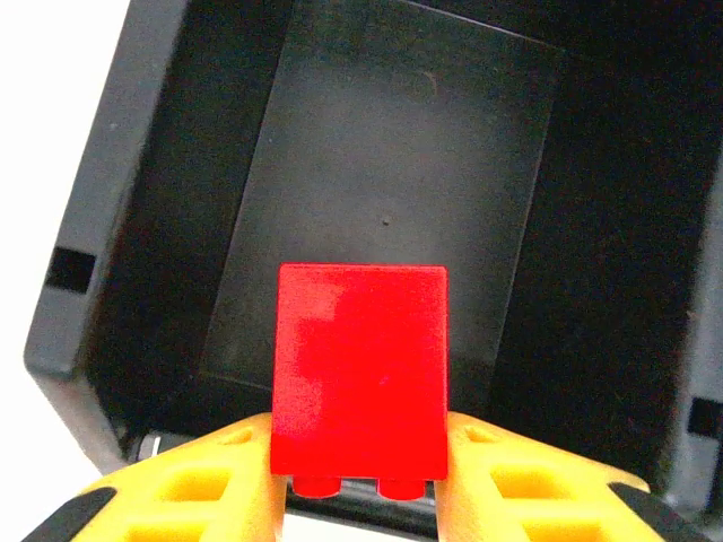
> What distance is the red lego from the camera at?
~7.9 cm
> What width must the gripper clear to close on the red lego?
~3.0 cm
